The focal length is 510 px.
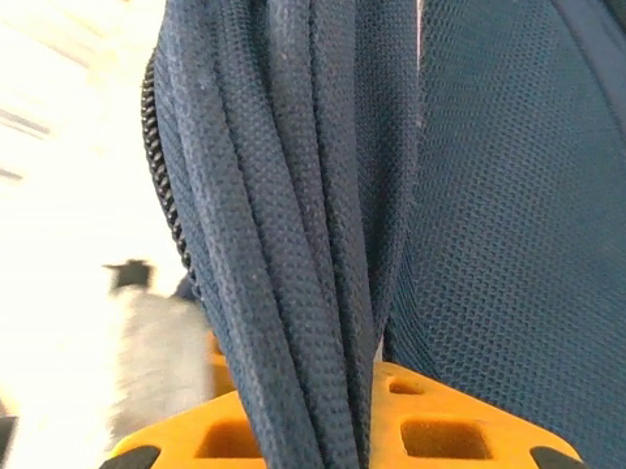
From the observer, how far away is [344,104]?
7.3cm

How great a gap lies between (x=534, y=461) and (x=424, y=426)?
1.6cm

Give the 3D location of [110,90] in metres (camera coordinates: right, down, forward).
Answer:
(-0.241, -0.172, 0.612)

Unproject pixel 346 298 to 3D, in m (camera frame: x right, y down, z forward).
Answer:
(0.005, 0.009, 0.068)

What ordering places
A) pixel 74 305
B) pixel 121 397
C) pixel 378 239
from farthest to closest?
pixel 74 305 → pixel 121 397 → pixel 378 239

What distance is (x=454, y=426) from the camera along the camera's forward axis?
2.83 inches

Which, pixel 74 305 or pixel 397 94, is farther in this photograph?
pixel 74 305

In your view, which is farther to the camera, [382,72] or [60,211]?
[60,211]

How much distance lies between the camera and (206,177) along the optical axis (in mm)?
63

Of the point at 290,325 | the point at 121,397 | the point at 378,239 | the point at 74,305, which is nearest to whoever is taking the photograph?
the point at 290,325

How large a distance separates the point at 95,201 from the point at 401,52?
21.51 inches

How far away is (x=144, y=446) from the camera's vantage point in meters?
0.07

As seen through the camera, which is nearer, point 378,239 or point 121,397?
point 378,239

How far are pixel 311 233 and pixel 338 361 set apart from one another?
17 millimetres

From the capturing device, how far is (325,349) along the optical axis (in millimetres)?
62

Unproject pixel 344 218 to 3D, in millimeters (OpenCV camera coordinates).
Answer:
(4, -2, 70)

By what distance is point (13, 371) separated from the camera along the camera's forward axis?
595 millimetres

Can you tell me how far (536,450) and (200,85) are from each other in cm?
6.3

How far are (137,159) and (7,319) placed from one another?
0.26m

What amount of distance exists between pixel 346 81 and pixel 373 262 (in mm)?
30

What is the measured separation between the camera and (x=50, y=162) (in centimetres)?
64.9

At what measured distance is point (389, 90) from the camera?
0.300 ft

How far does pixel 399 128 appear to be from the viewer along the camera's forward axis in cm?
9.0
